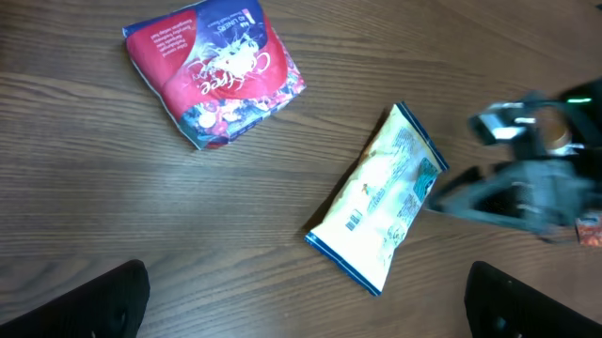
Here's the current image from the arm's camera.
Give me the range from the camera to the spot at pixel <466, 66>. Answer in a sentence.
=> The spot at pixel <466, 66> appears at a camera distance of 52.7 cm.
Tell which is farther away: the spot at pixel <581, 302> or the spot at pixel <410, 283>. Answer in a sentence.
=> Of the spot at pixel <581, 302> and the spot at pixel <410, 283>, the more remote from the camera is the spot at pixel <581, 302>.
The spot at pixel <158, 221> — depth? Answer in a sentence.
=> The spot at pixel <158, 221> has a depth from the camera of 30.8 cm.
Please tell me the depth of the spot at pixel <240, 103> as seen from the camera. Answer in a sentence.
=> Along the camera's viewing axis, the spot at pixel <240, 103> is 28.7 cm out.
